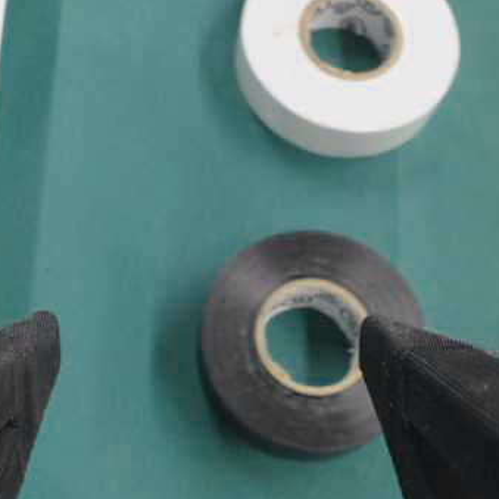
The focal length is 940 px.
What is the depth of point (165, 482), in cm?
28.1
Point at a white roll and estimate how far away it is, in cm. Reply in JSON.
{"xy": [330, 111], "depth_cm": 30.9}
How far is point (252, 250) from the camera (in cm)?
28.9
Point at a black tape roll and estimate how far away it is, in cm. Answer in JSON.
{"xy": [324, 273], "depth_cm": 28.9}
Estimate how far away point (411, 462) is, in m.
0.14
